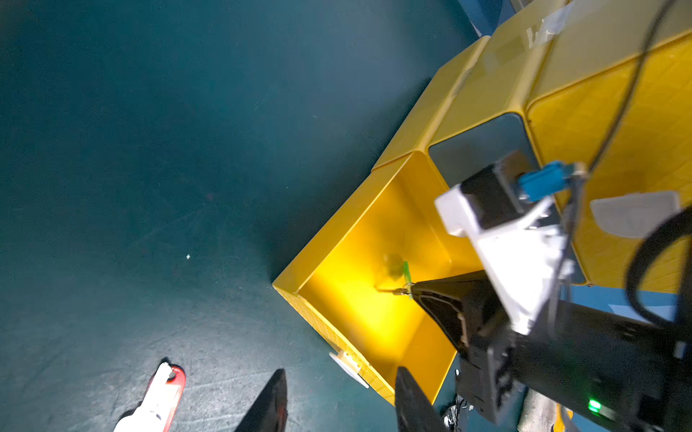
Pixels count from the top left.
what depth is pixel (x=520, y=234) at 13.0 centimetres
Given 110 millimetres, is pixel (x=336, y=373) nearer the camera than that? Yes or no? no
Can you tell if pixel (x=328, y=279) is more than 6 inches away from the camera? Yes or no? yes
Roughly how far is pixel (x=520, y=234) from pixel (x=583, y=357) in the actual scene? 6.6 centimetres
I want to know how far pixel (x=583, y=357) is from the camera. 12.4 centimetres
